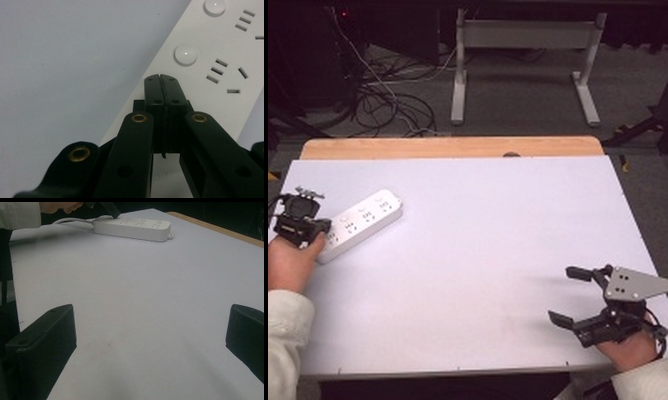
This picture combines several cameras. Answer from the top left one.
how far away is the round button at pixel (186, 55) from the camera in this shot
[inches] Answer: 4.4 in
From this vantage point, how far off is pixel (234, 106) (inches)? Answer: 4.0 in
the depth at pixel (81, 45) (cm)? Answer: 16.2 cm
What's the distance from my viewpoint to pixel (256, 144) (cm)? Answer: 5.8 cm
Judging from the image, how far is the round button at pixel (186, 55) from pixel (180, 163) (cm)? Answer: 6.8 cm
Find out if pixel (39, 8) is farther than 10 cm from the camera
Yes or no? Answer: yes
